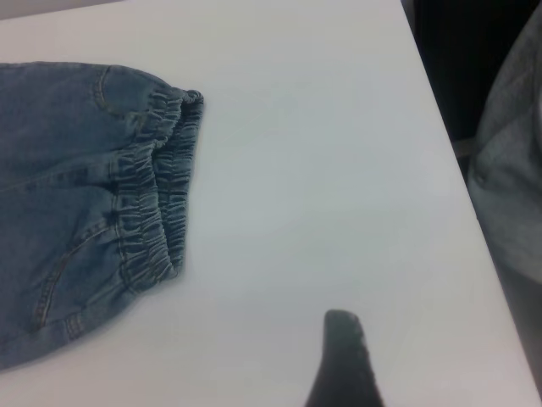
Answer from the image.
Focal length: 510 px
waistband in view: Yes
